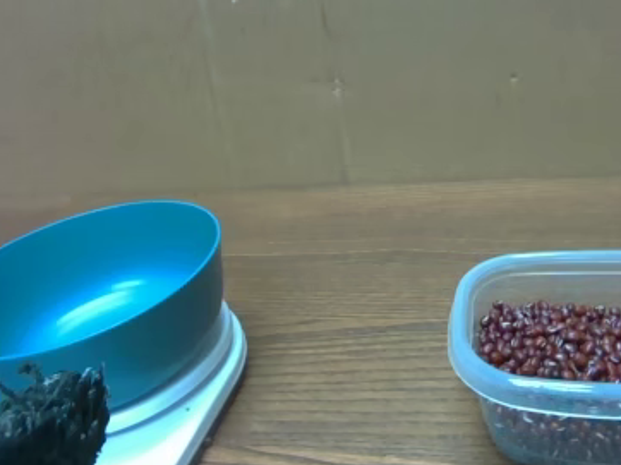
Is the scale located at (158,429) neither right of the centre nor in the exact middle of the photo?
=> yes
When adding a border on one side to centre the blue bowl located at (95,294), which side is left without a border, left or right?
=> right
